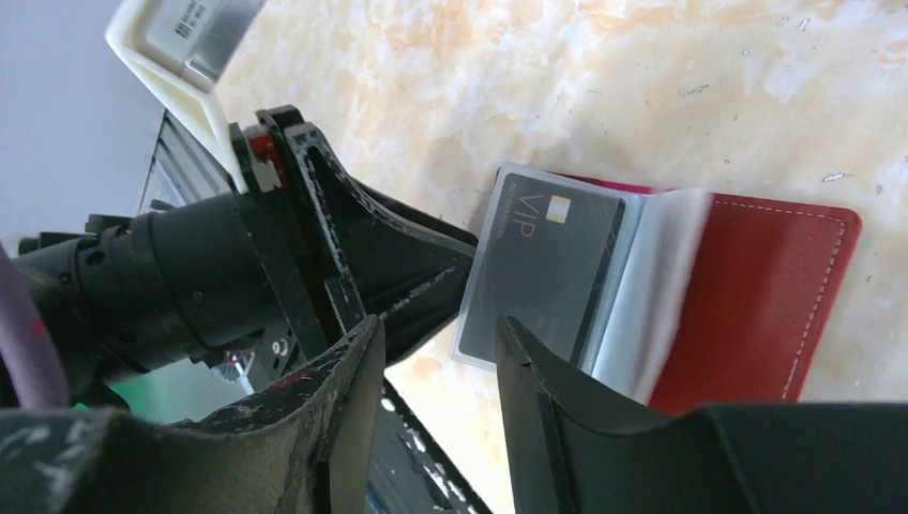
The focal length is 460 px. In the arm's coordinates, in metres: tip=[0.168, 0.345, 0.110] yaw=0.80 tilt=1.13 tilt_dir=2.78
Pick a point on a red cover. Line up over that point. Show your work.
Red cover: pixel (776, 245)
Going straight down, the gripper lands at: (555, 320)
Error right in the image ≈ 0.084 m
Error up in the image ≈ 0.028 m
Image right, in the arm's axes = (cos(yaw), sin(yaw)) = (cos(0.80), sin(0.80)) = (0.697, 0.717)
Image up, in the arm's axes = (-sin(yaw), cos(yaw)) = (-0.717, 0.697)
Move = error right × image right + error up × image up = 0.084 × (0.697, 0.717) + 0.028 × (-0.717, 0.697) = (0.038, 0.080) m
New position = tip + move = (0.168, 0.345) + (0.038, 0.080) = (0.206, 0.425) m
Length of the move = √(0.038² + 0.080²) = 0.089 m
Lined up to begin with (within 0.02 m)? 0.089 ≥ 0.02, so no
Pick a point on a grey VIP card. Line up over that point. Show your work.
Grey VIP card: pixel (553, 241)
Going straight down, the gripper lands at: (555, 320)
Error right in the image ≈ 0.002 m
Error up in the image ≈ 0.035 m
Image right, in the arm's axes = (cos(yaw), sin(yaw)) = (cos(0.80), sin(0.80)) = (0.697, 0.717)
Image up, in the arm's axes = (-sin(yaw), cos(yaw)) = (-0.717, 0.697)
Move = error right × image right + error up × image up = 0.002 × (0.697, 0.717) + 0.035 × (-0.717, 0.697) = (-0.024, 0.026) m
New position = tip + move = (0.168, 0.345) + (-0.024, 0.026) = (0.144, 0.371) m
Length of the move = √((-0.024)² + 0.026²) = 0.035 m
Lined up to begin with (within 0.02 m)? 0.035 ≥ 0.02, so no
